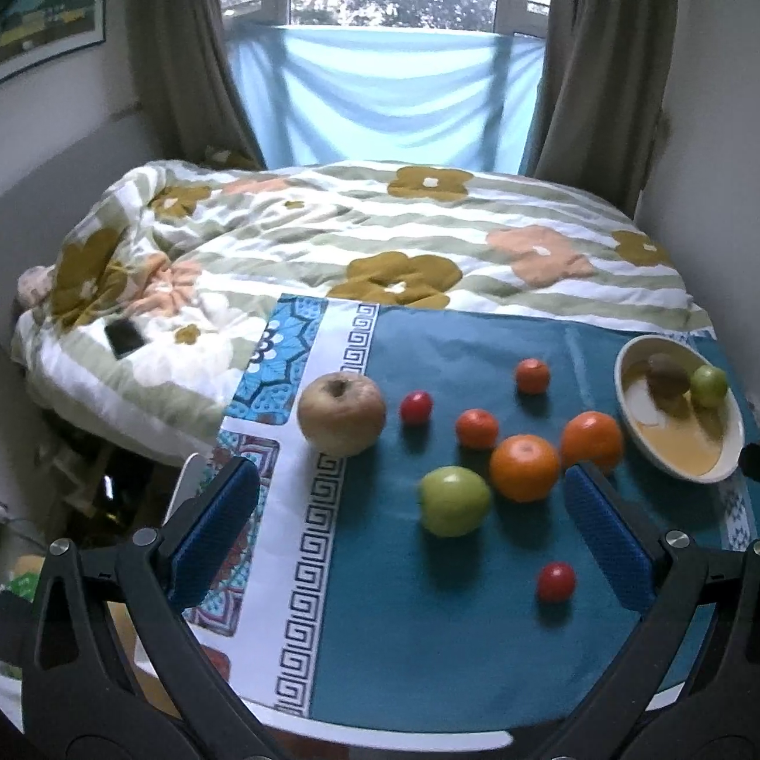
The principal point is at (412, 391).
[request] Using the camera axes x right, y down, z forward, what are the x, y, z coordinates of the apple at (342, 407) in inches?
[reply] (-2.1, 1.5, 10.4)
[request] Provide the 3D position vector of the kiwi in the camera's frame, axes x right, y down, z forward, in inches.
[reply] (11.3, 1.0, 13.1)
